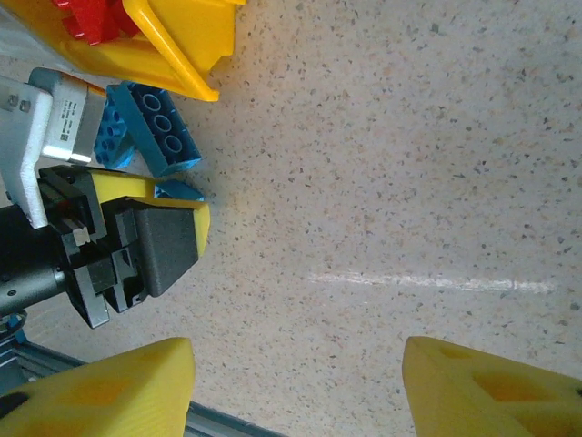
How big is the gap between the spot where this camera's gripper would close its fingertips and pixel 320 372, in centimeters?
19.3

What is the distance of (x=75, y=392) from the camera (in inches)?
2.65

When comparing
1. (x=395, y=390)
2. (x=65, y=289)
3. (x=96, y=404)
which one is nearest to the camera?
(x=96, y=404)

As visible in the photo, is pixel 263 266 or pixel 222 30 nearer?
pixel 222 30

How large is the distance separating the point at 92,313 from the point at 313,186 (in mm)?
142

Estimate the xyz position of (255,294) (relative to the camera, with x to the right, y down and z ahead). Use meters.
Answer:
(-0.029, 0.056, 0.277)

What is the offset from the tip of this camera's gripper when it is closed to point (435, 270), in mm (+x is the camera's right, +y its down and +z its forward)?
(77, -8, 103)

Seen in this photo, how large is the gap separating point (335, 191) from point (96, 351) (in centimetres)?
44.1

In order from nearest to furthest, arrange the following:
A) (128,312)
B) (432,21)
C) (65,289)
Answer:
(432,21), (65,289), (128,312)

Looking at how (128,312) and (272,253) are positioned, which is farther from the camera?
(128,312)

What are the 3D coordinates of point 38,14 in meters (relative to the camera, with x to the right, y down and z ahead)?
(-0.150, -0.123, 0.209)

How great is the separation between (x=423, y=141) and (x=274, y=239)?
0.12 metres

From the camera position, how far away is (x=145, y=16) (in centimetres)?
14.9

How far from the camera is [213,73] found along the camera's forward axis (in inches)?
9.04

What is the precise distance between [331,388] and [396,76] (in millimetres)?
219

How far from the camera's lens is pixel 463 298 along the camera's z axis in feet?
0.63

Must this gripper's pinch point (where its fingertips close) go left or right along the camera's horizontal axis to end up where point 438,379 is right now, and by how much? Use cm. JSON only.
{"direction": "right", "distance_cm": 2.9}

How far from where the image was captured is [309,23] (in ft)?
0.61

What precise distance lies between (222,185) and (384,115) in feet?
0.42

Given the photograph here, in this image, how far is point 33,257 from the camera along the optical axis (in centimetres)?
18.1

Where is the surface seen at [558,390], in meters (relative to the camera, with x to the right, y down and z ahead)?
(0.047, 0.030, 0.063)

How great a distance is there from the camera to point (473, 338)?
0.20 metres

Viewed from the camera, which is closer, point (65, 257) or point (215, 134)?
point (65, 257)

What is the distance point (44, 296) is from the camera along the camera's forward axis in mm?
192

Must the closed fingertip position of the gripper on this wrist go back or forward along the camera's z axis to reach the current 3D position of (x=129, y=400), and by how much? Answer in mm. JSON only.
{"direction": "back", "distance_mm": 32}

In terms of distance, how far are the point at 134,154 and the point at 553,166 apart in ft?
0.94

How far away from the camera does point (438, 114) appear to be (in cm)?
16.9
